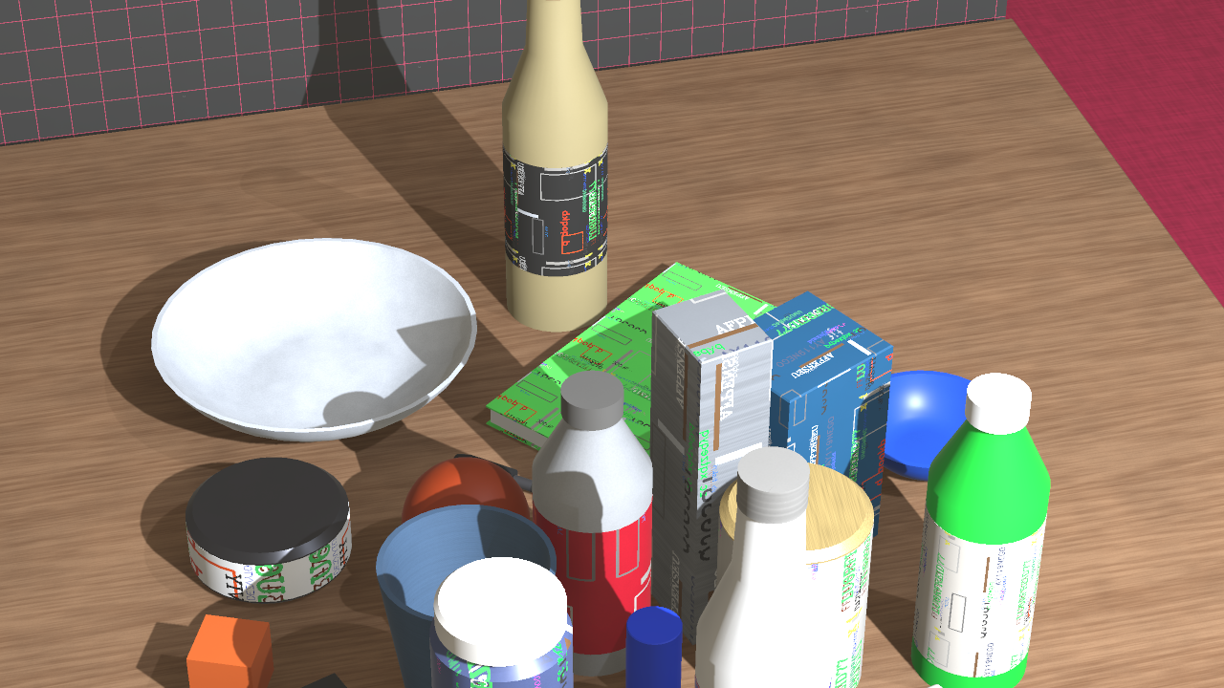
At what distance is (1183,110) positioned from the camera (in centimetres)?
338.2

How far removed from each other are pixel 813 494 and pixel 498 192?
469 mm

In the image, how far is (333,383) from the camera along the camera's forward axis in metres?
1.520

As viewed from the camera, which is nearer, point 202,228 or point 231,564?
point 231,564

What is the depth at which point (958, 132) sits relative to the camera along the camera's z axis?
1.743m

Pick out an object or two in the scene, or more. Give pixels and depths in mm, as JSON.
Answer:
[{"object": "can", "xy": [269, 530], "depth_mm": 1371}]

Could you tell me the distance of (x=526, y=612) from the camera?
115.7 centimetres

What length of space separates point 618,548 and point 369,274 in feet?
1.143

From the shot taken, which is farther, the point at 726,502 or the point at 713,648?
the point at 726,502

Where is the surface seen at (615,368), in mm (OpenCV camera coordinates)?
(2, 14, 1517)

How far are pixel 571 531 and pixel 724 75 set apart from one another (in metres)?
0.593

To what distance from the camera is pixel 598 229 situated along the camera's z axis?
5.047ft

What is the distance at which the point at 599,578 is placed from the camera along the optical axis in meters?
1.297

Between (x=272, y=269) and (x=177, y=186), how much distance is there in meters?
0.150

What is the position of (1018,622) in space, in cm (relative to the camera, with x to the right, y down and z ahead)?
(19.9, 13.6, 130.2)

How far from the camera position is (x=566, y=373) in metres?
1.514

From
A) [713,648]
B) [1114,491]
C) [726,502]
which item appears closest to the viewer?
[713,648]

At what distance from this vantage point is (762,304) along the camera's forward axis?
5.141ft
